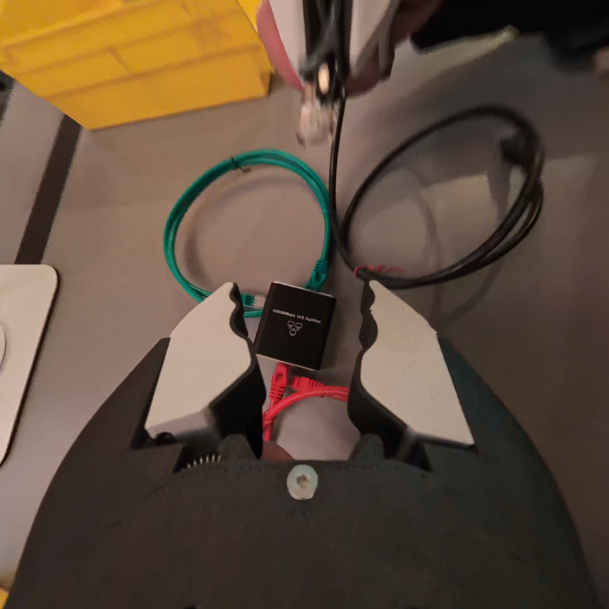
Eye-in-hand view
> How far does the spot at column 451, row 55 lie from the point of view of this shot? Tell me briefly.
About 0.241m from the camera.
> What distance separates the spot at column 364, row 27 from the spot at column 451, row 55? Tell me briefly.
roughly 0.250m
> Which is the closer of the two, the spot at column 441, row 419 or the spot at column 65, row 251? Answer in a sentence.
It's the spot at column 441, row 419.
> Work out how far the spot at column 364, row 27 is from the camera's viewpoint. Answer in a sentence.
That's 0.079m.
